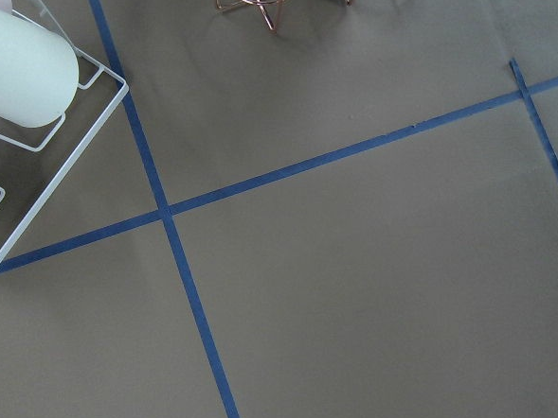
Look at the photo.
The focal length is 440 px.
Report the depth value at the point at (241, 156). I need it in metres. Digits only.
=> 0.44
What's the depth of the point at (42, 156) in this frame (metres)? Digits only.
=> 0.41
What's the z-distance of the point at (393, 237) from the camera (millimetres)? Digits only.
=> 443
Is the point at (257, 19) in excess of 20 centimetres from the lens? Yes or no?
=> yes
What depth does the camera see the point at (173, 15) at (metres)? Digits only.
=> 0.44
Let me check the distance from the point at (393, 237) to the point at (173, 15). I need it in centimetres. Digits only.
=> 32
